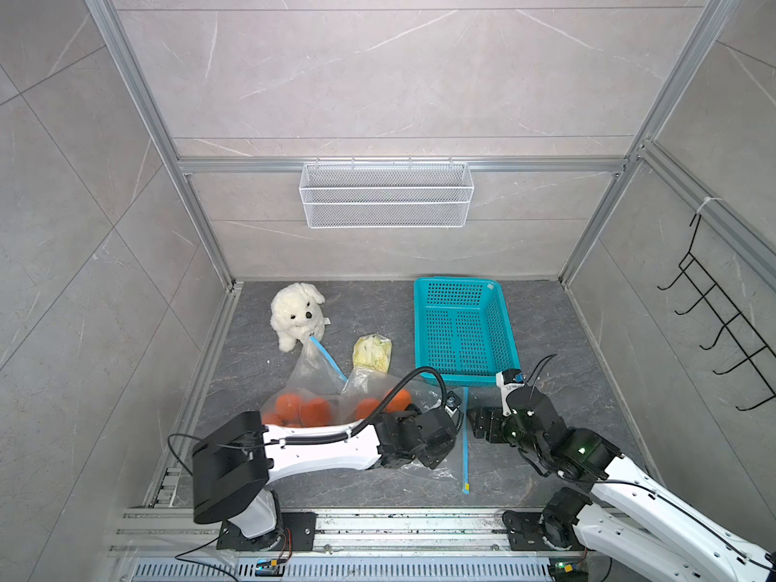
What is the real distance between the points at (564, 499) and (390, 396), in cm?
41.0
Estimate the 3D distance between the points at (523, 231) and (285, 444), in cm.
98.2
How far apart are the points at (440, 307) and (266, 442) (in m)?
0.79
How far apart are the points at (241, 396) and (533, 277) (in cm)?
103.1
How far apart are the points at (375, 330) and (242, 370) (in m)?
0.41
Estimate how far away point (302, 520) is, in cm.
76.4
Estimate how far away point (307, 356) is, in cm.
99.9
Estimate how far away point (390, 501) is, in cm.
79.4
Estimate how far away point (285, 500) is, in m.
0.80
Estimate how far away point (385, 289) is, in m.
1.21
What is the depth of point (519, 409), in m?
0.60
